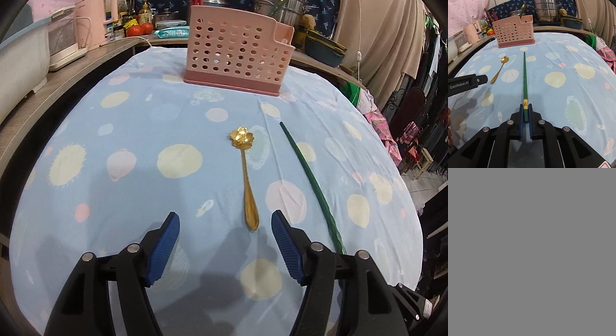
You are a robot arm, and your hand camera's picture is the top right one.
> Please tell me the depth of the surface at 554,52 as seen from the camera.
Depth: 251 millimetres.
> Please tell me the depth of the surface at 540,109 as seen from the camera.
Depth: 127 millimetres.
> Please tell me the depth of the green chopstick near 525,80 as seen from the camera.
Depth: 170 millimetres.
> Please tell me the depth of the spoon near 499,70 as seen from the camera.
Depth: 216 millimetres.
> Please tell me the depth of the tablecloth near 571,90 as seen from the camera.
Depth: 144 millimetres.
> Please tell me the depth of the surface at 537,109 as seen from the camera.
Depth: 127 millimetres.
